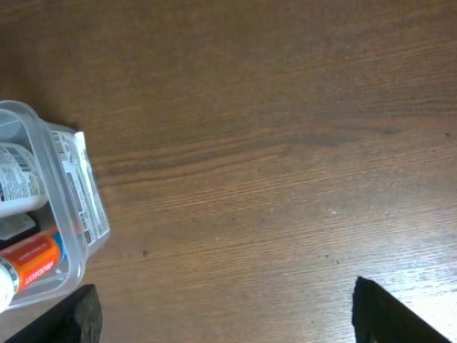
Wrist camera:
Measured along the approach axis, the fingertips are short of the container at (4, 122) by 16cm.
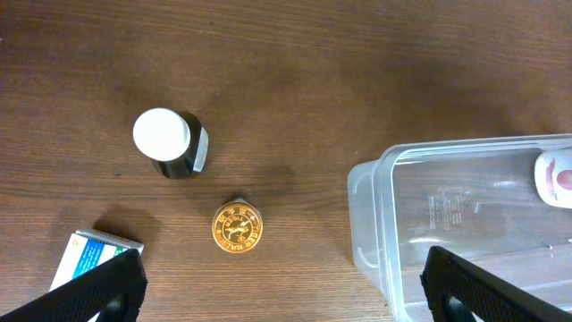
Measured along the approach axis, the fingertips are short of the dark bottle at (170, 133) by 9cm.
